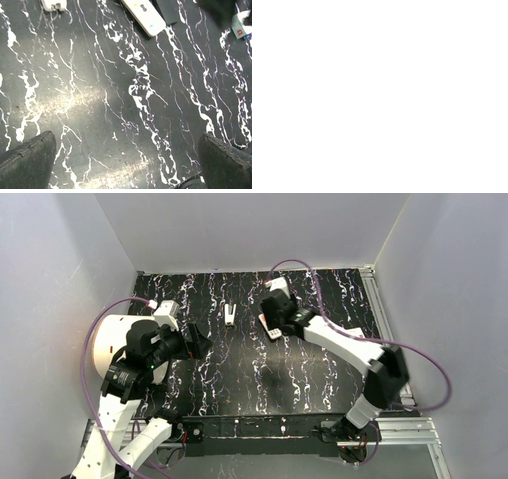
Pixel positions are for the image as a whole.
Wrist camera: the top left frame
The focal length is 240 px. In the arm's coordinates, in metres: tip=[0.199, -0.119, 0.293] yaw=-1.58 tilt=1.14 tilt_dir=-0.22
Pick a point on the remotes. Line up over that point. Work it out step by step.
Remotes: at (140, 6)
Where the gripper would land: (59, 150)
Offset right in the image ≈ 0.137 m
Offset up in the image ≈ 0.291 m
Image right, in the arm's axes = (cos(yaw), sin(yaw)) = (cos(-1.58), sin(-1.58)) = (-0.009, -1.000)
Image up, in the arm's axes = (-sin(yaw), cos(yaw)) = (1.000, -0.009)
Move = offset right · image right + offset up · image up = 0.137 · (-0.009, -1.000) + 0.291 · (1.000, -0.009) = (0.290, -0.140) m
New position = tip + move = (0.199, -0.119) + (0.290, -0.140) = (0.489, -0.259) m
Length of the move = √(0.290² + (-0.140)²) = 0.322 m
Lined up before the move (within 0.02 m)? 0.322 ≥ 0.02, so no
